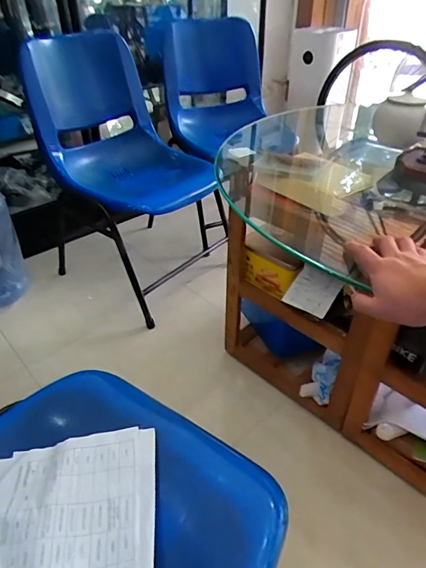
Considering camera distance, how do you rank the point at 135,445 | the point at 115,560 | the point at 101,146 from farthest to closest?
the point at 101,146, the point at 135,445, the point at 115,560

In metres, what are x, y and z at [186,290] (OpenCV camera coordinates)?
(-0.097, 0.024, 1.523)

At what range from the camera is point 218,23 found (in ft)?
6.129

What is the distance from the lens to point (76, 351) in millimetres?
1353

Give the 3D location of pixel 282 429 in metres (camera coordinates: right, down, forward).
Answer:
(0.179, 0.376, 1.072)

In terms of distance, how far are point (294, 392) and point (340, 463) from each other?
0.206 metres

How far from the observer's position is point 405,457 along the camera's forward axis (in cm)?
91.8

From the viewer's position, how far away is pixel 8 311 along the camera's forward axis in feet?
4.620

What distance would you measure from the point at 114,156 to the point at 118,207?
0.915ft

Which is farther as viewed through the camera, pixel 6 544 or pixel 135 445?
pixel 135 445

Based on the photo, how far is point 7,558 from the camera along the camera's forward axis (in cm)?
47.3

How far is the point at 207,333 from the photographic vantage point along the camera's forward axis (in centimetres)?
138.2

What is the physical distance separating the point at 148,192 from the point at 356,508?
994mm

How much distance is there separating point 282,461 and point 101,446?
583 millimetres

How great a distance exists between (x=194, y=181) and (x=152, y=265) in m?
0.414

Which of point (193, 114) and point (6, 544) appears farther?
point (193, 114)

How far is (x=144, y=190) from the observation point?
1262 millimetres

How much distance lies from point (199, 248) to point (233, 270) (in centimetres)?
72.8

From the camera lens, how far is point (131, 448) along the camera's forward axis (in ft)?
1.908

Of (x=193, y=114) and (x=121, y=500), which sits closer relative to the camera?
(x=121, y=500)

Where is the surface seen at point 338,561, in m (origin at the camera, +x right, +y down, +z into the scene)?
(0.258, 0.571, 0.853)

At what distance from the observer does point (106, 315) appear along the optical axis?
139.2 centimetres

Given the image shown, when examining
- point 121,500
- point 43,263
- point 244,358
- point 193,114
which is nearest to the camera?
point 121,500
